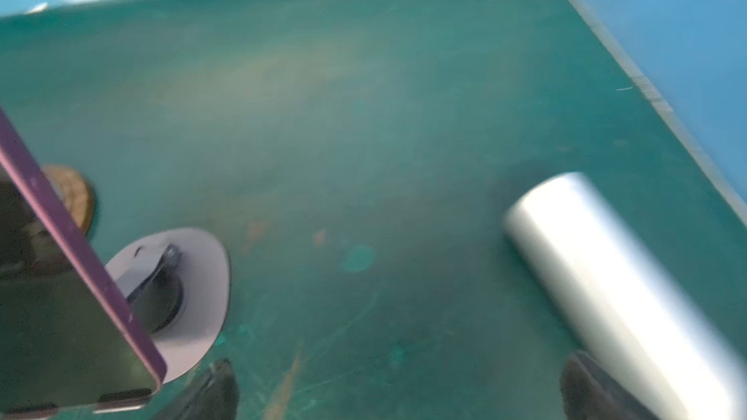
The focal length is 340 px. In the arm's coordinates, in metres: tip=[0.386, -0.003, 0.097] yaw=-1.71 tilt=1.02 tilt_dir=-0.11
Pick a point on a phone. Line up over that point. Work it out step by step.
Phone: at (29, 334)
Going straight down, the gripper lands at: (395, 389)
Gap right in the picture ≈ -0.125 m
Gap up in the picture ≈ 0.014 m
Picture right, in the arm's axes = (cos(yaw), sin(yaw)) = (cos(-1.71), sin(-1.71)) = (-0.139, -0.990)
Picture up, in the arm's axes = (-sin(yaw), cos(yaw)) = (0.990, -0.139)
Move = gap right * picture right + gap up * picture up = -0.125 * (-0.139, -0.990) + 0.014 * (0.990, -0.139) = (0.031, 0.122) m
Goal = tip + move = (0.386, -0.003) + (0.031, 0.122) = (0.417, 0.119) m
Length of the move = sqrt(0.031^2 + 0.122^2) = 0.126 m
Lined up to begin with (within 0.02 m)? 0.126 >= 0.02, so no
